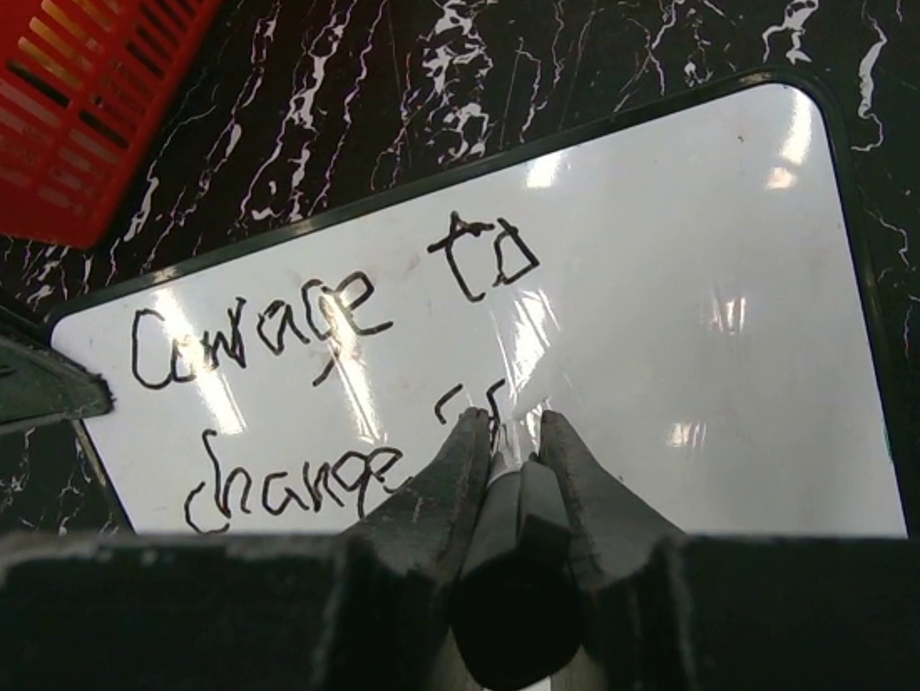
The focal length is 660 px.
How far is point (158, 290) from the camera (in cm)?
23.8
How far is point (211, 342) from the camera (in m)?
0.240
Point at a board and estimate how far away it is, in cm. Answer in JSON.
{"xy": [644, 280], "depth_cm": 20.6}
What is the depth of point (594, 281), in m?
0.209
